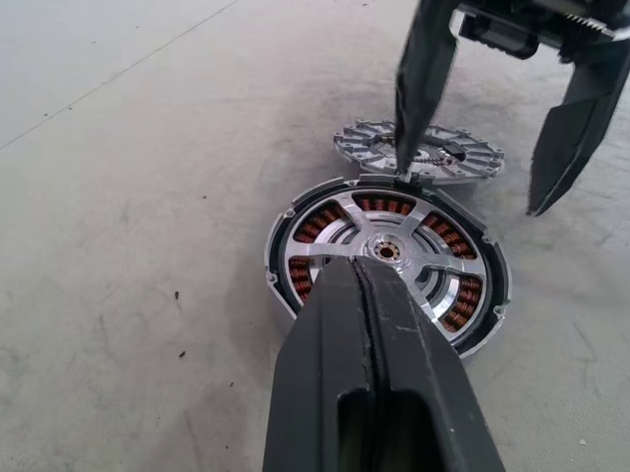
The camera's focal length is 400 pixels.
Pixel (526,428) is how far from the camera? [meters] 0.137 metres
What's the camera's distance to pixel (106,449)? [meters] 0.127 metres
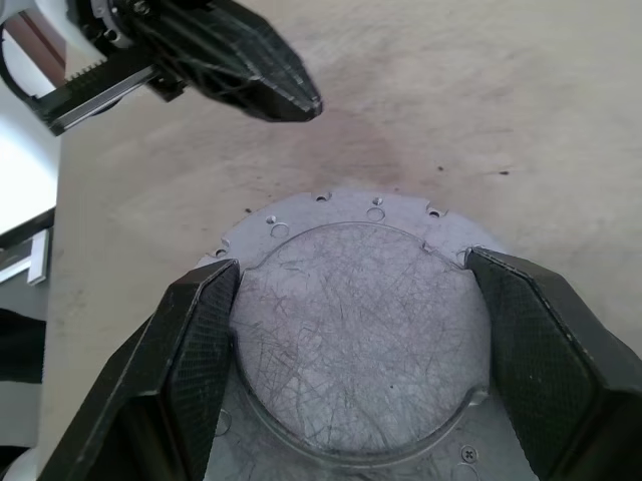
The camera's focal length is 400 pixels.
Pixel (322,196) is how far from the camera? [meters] 0.119 metres
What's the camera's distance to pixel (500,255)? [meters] 0.094 metres
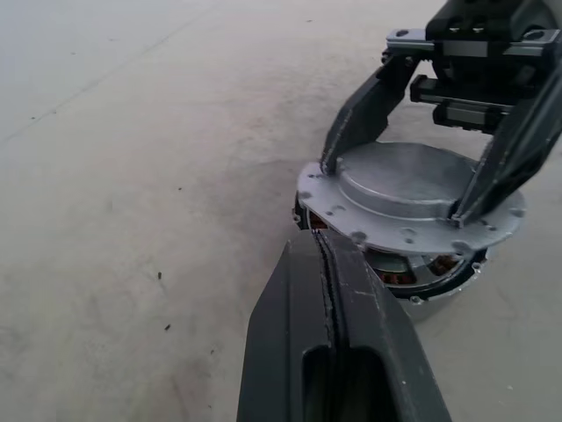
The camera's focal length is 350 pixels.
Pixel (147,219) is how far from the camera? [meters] 0.187 metres
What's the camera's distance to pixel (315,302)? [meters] 0.065 metres
